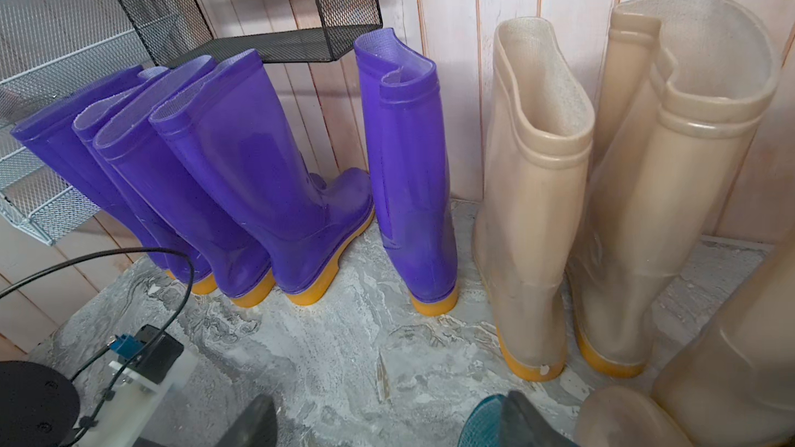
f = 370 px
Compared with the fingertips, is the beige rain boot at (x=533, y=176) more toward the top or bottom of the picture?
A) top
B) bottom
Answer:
A)
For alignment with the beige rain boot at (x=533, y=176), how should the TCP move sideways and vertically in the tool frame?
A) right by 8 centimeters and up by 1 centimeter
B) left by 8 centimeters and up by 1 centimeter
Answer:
A)
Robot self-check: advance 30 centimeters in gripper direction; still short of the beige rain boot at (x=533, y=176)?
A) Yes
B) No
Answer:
B)
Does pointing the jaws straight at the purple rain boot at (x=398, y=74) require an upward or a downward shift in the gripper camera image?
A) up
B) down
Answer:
A)
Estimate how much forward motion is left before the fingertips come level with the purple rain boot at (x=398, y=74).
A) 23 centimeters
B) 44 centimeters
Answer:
A)
